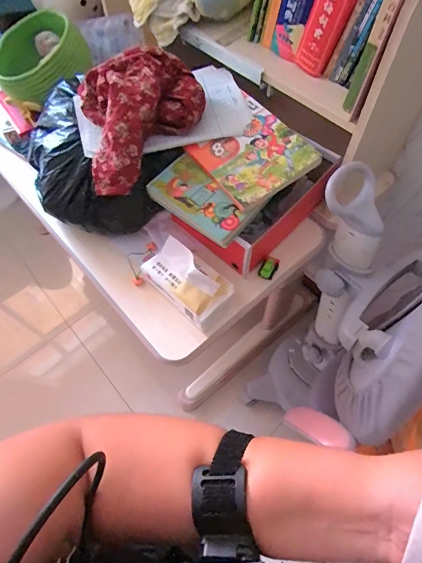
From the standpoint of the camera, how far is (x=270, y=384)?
117.2 centimetres

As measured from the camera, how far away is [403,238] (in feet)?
2.906

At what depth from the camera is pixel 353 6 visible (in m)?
0.536

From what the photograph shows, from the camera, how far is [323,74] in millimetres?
636

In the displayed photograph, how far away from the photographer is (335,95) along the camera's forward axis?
2.411 feet

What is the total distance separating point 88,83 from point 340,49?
0.421 metres

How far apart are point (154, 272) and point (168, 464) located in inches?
17.15

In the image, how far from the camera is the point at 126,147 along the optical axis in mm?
583

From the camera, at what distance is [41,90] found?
0.836m

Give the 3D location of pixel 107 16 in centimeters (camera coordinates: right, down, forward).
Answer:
(-25.8, -66.1, 90.7)

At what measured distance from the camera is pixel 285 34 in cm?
64.1

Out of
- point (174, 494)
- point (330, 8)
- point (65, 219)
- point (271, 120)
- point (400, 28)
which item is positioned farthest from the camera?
point (65, 219)

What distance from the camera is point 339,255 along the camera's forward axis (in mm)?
676

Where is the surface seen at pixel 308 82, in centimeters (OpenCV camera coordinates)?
(19.0, -38.9, 70.9)

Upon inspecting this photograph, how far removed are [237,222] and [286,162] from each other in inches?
5.24

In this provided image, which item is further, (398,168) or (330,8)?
(398,168)

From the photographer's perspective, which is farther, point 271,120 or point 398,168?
point 398,168

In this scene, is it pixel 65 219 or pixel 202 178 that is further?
pixel 65 219

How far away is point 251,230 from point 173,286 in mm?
216

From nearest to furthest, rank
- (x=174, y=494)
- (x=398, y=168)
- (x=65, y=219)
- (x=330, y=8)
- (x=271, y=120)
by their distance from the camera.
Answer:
(x=174, y=494) → (x=330, y=8) → (x=271, y=120) → (x=65, y=219) → (x=398, y=168)

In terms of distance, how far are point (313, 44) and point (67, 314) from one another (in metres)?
2.593

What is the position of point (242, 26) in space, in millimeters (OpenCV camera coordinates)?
(63, -511, 728)

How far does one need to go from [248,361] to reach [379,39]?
1.018 metres
